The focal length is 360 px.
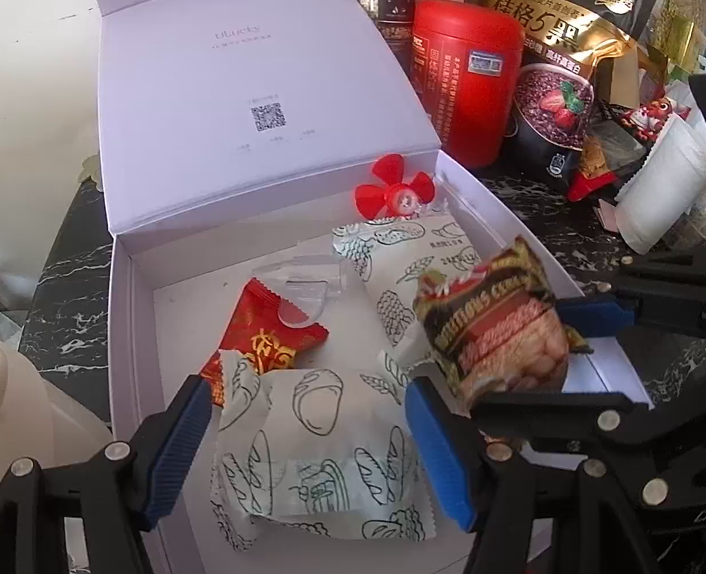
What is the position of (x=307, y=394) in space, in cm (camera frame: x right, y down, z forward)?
(-1.6, 4.0, 12.6)

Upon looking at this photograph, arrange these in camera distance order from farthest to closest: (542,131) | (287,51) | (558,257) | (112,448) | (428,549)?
(542,131)
(558,257)
(287,51)
(428,549)
(112,448)

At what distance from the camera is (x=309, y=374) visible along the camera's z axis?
0.14 metres

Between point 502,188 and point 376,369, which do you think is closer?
point 376,369

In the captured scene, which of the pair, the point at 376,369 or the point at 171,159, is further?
the point at 171,159

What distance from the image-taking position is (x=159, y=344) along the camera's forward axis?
19.0cm

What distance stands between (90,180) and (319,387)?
1.227 feet

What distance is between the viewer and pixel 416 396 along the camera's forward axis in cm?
11.0

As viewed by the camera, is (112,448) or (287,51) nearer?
(112,448)

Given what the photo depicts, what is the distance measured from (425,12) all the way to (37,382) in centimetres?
34.7

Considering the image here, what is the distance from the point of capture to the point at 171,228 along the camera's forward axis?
187 millimetres

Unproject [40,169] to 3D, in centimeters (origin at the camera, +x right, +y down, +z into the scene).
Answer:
(-47.8, -18.6, 36.6)

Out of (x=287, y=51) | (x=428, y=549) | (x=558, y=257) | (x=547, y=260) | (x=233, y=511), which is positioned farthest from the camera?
(x=558, y=257)

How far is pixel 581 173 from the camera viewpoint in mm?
287

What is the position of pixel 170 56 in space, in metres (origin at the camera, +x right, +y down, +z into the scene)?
(-0.126, -0.169, 0.191)

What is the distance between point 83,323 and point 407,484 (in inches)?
9.10

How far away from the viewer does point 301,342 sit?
0.18 meters

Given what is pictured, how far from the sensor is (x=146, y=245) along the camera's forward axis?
0.19 meters

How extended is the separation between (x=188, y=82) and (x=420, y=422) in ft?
0.79

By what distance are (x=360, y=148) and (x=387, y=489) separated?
18.9 centimetres

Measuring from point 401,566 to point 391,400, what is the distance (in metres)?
0.09

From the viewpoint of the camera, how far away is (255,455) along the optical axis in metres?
0.11

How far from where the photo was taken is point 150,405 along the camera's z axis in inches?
5.77
